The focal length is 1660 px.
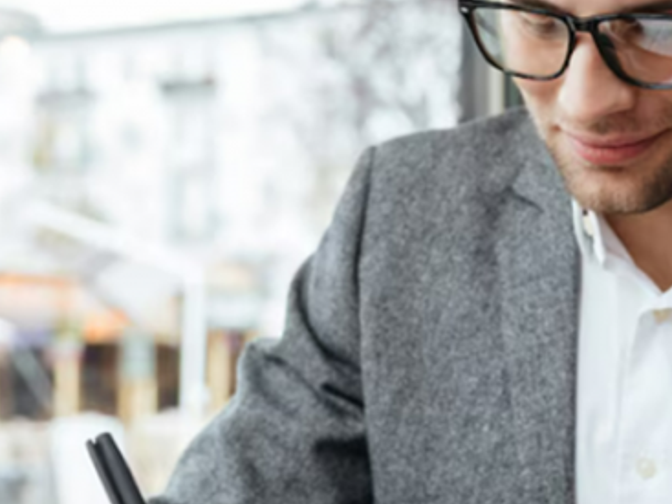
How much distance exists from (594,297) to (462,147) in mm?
197

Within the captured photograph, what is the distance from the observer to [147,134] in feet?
6.26

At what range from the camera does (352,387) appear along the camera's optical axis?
141 centimetres

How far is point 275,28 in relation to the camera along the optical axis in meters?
2.10

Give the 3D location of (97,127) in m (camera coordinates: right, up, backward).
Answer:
(-0.26, 0.14, -1.83)

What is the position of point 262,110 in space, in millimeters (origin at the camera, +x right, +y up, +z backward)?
(-91, 176, -2085)

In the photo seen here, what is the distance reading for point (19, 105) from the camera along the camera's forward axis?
1.74m

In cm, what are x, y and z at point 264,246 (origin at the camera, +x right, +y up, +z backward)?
(-9, 1, -210)

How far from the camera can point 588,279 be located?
1379 mm

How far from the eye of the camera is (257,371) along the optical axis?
143 cm

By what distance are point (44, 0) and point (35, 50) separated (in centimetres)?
5

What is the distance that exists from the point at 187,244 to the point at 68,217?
216mm

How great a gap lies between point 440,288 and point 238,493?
24 centimetres

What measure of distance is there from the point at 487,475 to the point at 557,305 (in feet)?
0.48

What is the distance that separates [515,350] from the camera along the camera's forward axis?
132 centimetres

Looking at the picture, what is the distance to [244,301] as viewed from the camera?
2080 mm

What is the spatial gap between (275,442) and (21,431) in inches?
18.7

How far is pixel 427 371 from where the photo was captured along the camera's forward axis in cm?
136
